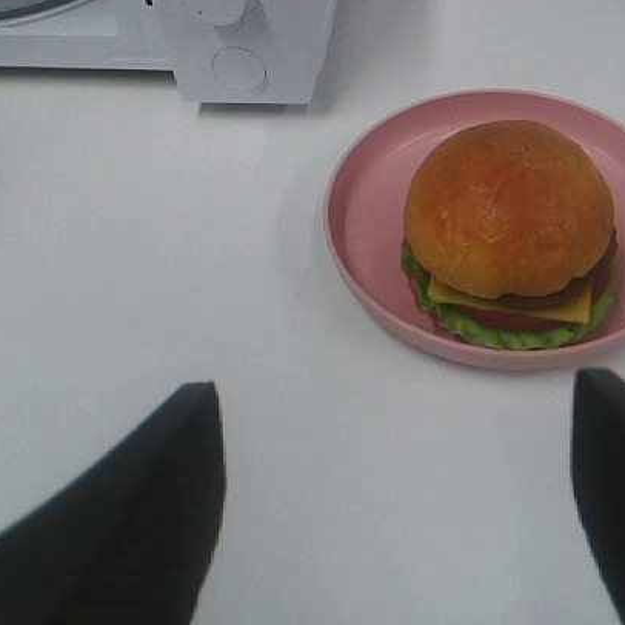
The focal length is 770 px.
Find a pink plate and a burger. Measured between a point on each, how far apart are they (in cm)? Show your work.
Pink plate: pixel (371, 182), depth ≈ 48.3 cm
Burger: pixel (511, 248), depth ≈ 34.7 cm
Difference in the image plane ≈ 7.6 cm
Depth difference = 48.3 − 34.7 = 13.6 cm
Straight-line distance = √(difference in the image plane² + depth difference²) = √(7.6² + 13.6²) = 15.6 cm
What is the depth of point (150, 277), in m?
0.450
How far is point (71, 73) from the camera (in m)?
0.580
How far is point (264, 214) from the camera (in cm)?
48.2
